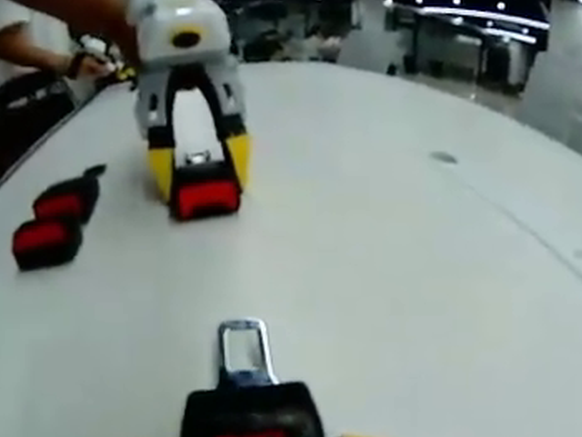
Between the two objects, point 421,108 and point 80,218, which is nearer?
point 80,218

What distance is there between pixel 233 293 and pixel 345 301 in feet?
0.21

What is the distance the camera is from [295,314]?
0.590ft

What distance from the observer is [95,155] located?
43.4cm

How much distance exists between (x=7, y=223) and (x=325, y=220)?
0.32 metres

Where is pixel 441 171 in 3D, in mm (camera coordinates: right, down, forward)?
(174, -60, 381)

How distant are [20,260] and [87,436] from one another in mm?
156

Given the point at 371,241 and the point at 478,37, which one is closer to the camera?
the point at 371,241

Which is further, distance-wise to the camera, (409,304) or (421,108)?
(421,108)

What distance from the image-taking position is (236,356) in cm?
15.2

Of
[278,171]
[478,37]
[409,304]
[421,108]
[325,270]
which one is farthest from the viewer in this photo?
[478,37]

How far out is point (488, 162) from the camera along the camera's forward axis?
0.44m

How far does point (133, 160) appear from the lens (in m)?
0.40

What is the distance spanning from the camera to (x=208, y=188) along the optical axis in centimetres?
25.3

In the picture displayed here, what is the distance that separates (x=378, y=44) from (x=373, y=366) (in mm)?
1653

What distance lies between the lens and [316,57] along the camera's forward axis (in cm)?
488.4

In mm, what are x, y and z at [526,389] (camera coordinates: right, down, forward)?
(127, 78, 136)

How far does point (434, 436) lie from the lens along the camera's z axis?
0.390ft

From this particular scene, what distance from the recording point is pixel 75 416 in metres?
0.12

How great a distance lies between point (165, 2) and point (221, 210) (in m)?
0.18

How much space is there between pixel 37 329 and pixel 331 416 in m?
0.17

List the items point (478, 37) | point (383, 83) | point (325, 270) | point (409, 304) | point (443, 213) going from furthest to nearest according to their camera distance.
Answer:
point (478, 37), point (383, 83), point (443, 213), point (325, 270), point (409, 304)

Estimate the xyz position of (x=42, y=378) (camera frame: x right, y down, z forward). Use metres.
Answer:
(-0.126, 0.076, 0.131)
